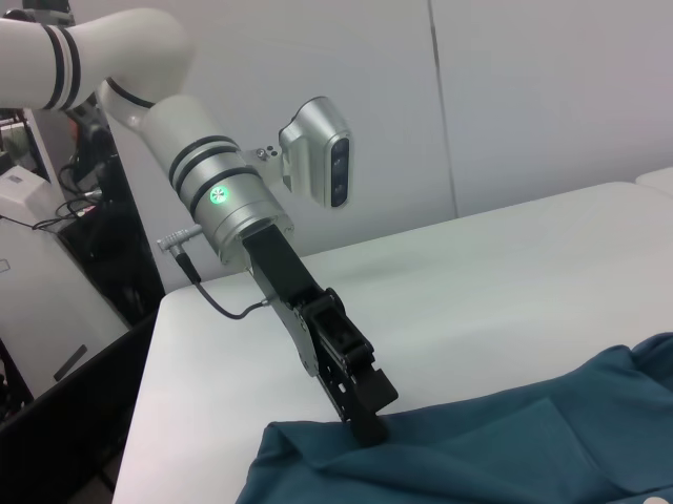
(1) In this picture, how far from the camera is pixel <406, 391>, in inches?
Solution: 19.9
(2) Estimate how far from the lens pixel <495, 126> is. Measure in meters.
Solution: 0.880
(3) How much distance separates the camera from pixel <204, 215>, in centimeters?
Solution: 45.0
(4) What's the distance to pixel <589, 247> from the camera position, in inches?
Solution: 26.9
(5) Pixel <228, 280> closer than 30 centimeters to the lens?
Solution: no
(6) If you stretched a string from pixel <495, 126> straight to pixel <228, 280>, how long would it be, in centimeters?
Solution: 42.0
